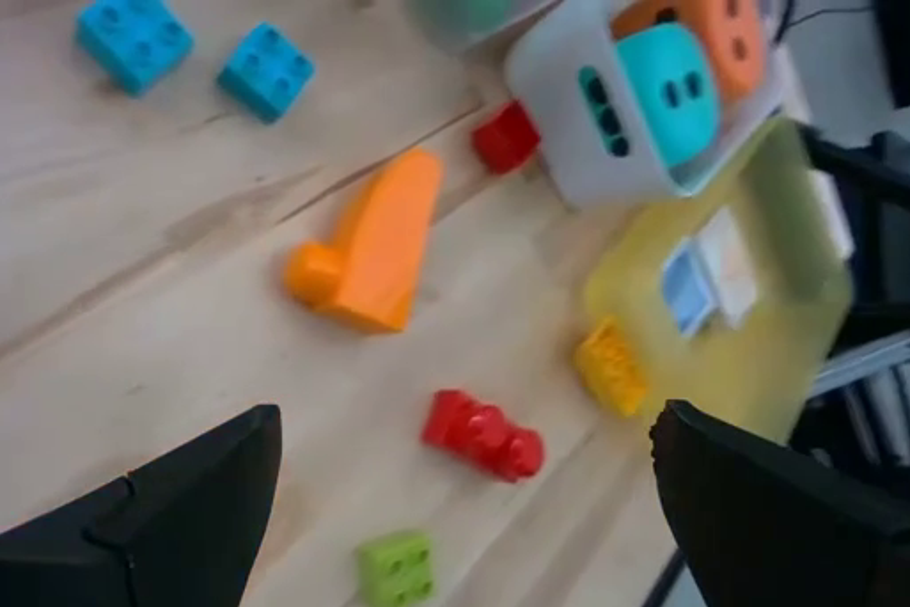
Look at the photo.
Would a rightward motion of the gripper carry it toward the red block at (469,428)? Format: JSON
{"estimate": true}
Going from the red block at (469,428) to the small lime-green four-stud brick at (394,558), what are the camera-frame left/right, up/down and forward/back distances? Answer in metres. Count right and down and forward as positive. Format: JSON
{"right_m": -0.038, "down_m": 0.059, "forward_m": -0.021}
